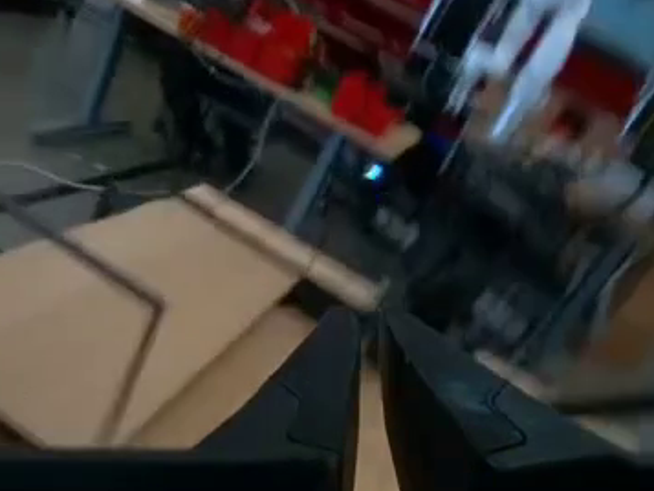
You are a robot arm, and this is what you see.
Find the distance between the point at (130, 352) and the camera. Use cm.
About 48.0 centimeters.

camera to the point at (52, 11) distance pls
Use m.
About 4.582 meters.

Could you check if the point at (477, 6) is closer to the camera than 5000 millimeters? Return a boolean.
True

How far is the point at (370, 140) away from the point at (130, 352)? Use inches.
About 72.2 inches.

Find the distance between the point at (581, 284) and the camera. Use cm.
About 235.4 centimeters.

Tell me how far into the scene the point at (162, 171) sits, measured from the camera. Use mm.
About 3079 millimeters.

